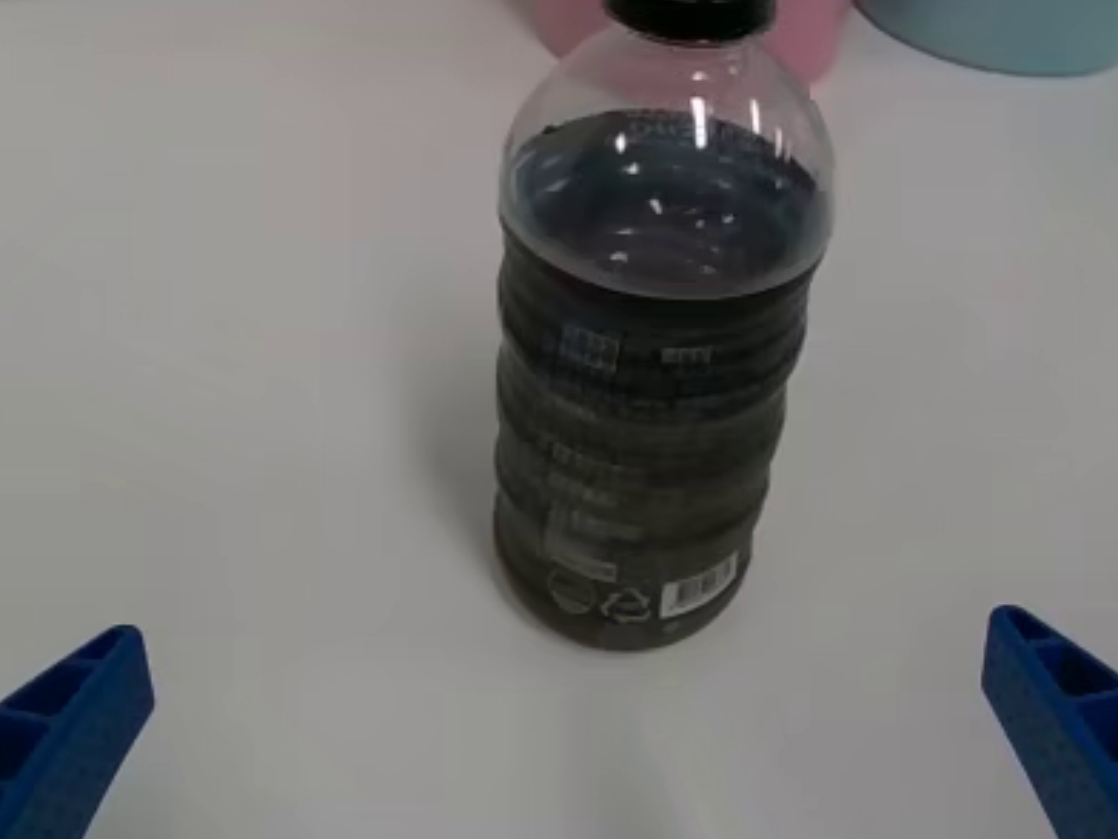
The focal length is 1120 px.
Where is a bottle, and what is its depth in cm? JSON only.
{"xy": [660, 286], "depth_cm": 21.1}
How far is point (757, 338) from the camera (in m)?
0.226
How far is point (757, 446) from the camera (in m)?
0.252
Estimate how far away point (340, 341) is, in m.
0.366
